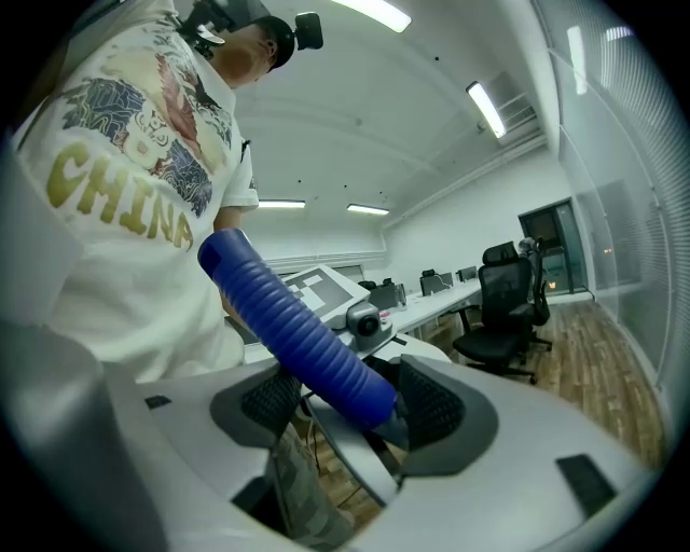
How far from the camera would you say the spot at pixel (422, 249) is?
4.38 m.
In this photo, does the spot at pixel (398, 149) lie less than 2 m from the point the shot was taken from?
Nope.
Can you measure the spot at pixel (422, 249) to the spot at pixel (488, 286)?
3.35 m.
If you stretched a string from the spot at pixel (398, 149) straight to the spot at pixel (401, 278), how long would it be?
3.68 m.
How do the spot at pixel (367, 191) and the spot at pixel (488, 286) compare, which is closer to the camera?
The spot at pixel (488, 286).
Distance of the spot at pixel (401, 278) from the lens?
5.17 m.
Give me the range from the camera to the spot at pixel (435, 140).
2.41 m.
How far back from the lens is the spot at pixel (295, 228)?
4.02 m.
